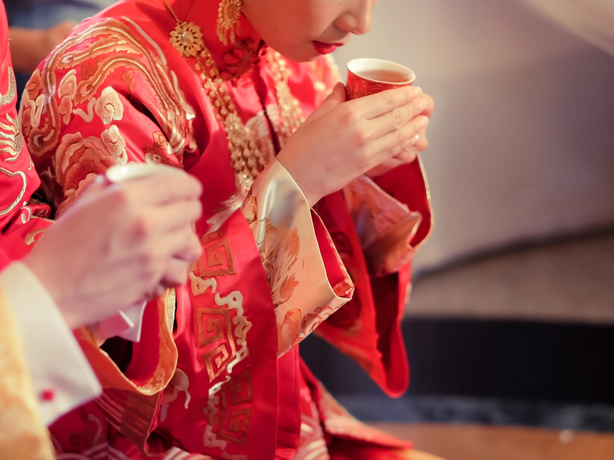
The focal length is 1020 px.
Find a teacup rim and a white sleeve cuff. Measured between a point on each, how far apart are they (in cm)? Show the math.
Teacup rim: pixel (381, 65), depth ~ 98.5 cm
White sleeve cuff: pixel (47, 346), depth ~ 72.7 cm
Difference across the image ~ 35.9 cm
Depth difference = 98.5 - 72.7 = 25.8 cm
Straight-line distance = sqrt(difference across the image**2 + depth difference**2) = sqrt(35.9**2 + 25.8**2) = 44.2 cm
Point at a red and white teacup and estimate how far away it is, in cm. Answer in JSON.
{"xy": [375, 77], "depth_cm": 98.8}
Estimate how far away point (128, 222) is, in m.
0.72
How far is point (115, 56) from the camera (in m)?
0.94
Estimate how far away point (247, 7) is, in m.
0.98
